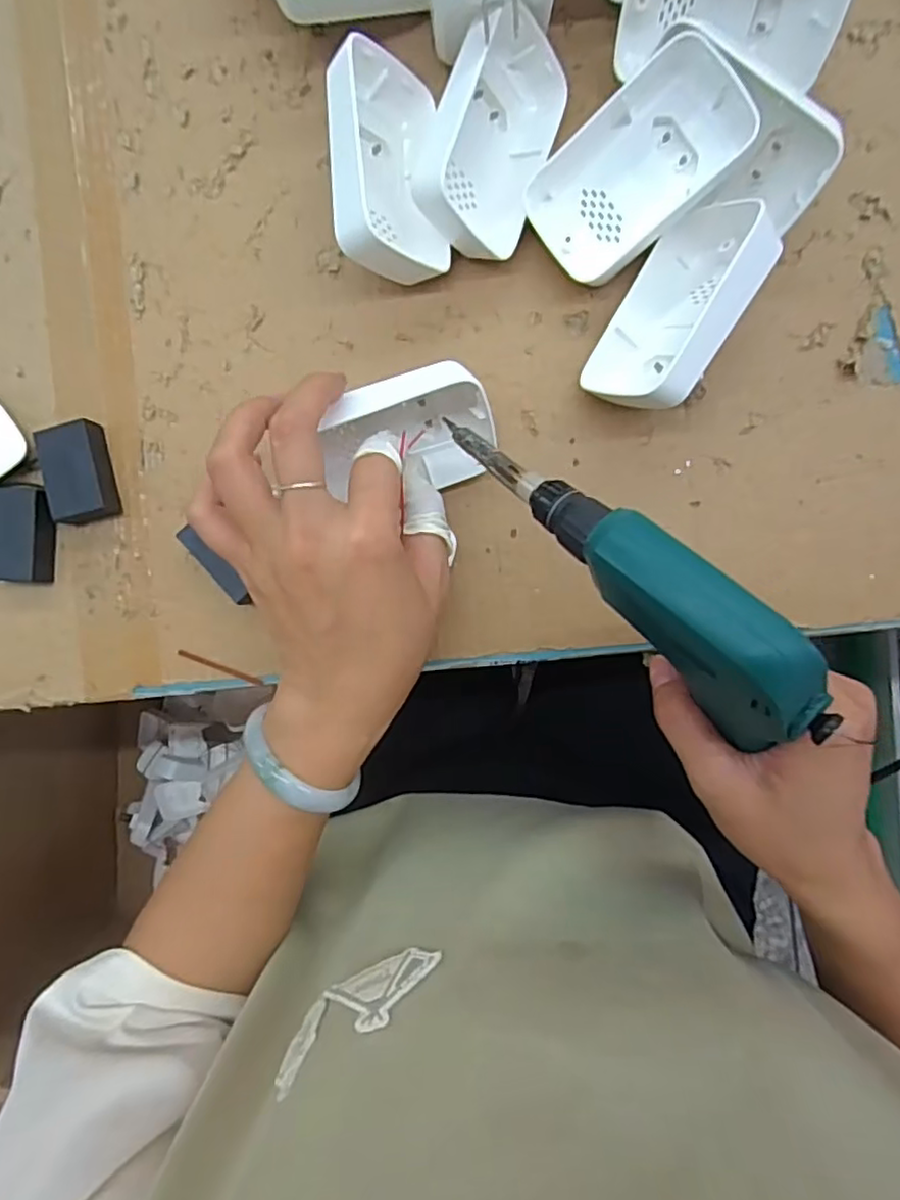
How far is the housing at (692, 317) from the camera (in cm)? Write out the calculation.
Opposite edges: (751, 199), (618, 405)
Physical size ~ 11.3 cm
Size in pixels = sqrt((751 - 618)**2 + (405 - 199)**2) = 245 px
Focal length ~ 660 px
Depth = focal length * physical size / size in pixels = 660 * 11.3 / 245 = 30.4 cm
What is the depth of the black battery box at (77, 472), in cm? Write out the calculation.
Opposite edges: (65, 423), (89, 523)
Physical size ~ 5.4 cm
Size in pixels = sqrt((89 - 65)**2 + (523 - 423)**2) = 103 px
Depth = focal length * physical size / size in pixels = 660 * 5.4 / 103 = 34.6 cm
